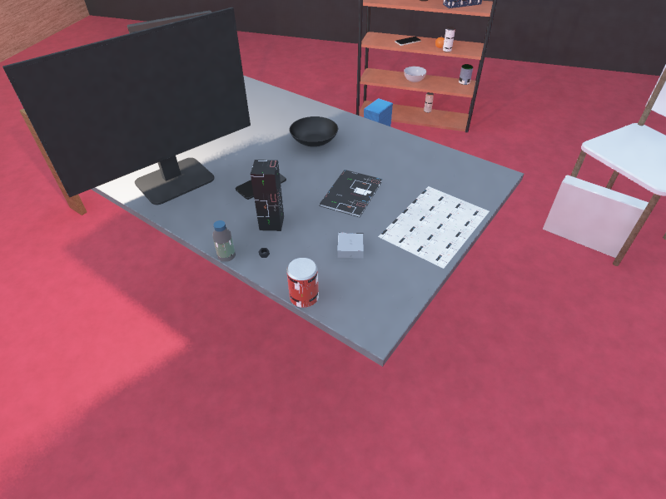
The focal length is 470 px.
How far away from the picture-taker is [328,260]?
1.284 metres

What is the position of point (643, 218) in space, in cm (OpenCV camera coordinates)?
(136.1, -13.7, 205.9)

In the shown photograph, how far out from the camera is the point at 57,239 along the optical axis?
2431 mm

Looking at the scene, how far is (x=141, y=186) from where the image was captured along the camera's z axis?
1512mm

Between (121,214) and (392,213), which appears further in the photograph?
(121,214)

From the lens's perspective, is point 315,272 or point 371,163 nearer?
point 315,272

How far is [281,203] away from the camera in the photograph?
4.468 feet

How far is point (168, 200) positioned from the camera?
1.471 m

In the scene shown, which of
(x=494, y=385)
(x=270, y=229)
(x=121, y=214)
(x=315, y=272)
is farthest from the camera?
(x=121, y=214)

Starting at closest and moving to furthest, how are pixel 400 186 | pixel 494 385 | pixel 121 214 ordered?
pixel 400 186 < pixel 494 385 < pixel 121 214

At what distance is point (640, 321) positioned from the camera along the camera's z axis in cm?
203.5

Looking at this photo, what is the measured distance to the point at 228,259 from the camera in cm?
127.9

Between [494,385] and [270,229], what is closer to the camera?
[270,229]

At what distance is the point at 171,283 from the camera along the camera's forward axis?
2213 millimetres

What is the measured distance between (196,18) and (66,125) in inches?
17.96

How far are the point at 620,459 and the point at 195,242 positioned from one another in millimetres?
1600

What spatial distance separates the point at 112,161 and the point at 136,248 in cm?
110.5

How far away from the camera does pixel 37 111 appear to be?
1.170m

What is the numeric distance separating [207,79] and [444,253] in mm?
875

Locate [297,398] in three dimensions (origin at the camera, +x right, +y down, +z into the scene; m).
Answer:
(-0.135, 0.570, 1.791)

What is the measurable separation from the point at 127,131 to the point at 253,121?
574 mm

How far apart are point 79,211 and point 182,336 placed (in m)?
1.084

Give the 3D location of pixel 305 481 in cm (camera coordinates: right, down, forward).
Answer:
(-9.4, 78.0, 157.9)
